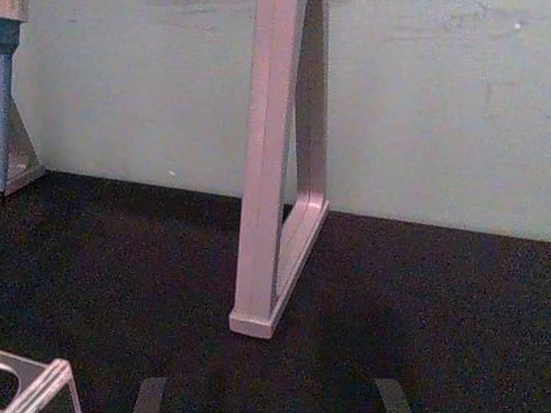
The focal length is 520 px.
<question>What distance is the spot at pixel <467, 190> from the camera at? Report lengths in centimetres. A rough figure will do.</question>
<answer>41 centimetres</answer>
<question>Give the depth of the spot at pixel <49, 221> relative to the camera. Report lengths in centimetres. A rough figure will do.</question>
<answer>41 centimetres</answer>
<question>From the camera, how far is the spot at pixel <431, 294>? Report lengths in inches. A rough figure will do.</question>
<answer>13 inches</answer>
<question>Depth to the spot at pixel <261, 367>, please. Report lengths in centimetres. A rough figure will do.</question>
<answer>27 centimetres</answer>
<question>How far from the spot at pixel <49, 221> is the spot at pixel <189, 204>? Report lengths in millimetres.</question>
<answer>116 millimetres</answer>
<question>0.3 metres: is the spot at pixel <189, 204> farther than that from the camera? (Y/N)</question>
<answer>Y</answer>
